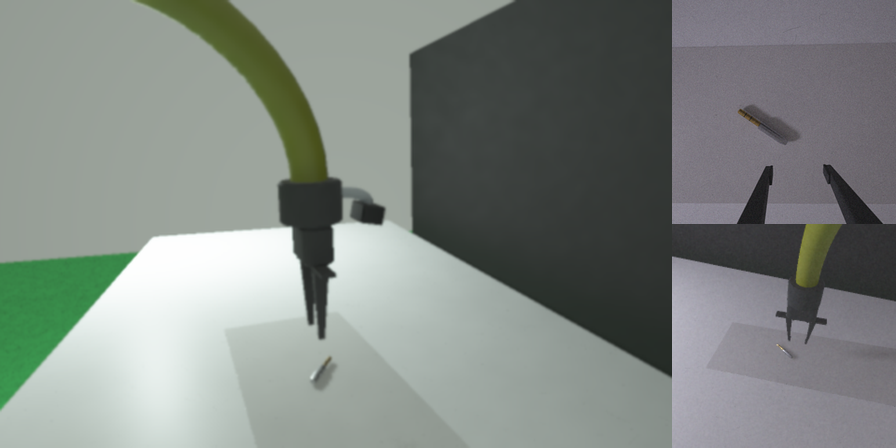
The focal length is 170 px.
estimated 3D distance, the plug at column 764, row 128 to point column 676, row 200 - 163 millimeters
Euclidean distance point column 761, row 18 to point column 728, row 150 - 161 millimeters
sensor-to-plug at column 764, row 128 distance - 200 millimeters
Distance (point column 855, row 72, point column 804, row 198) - 172 millimeters
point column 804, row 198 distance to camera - 228 millimeters
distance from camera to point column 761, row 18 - 187 millimeters
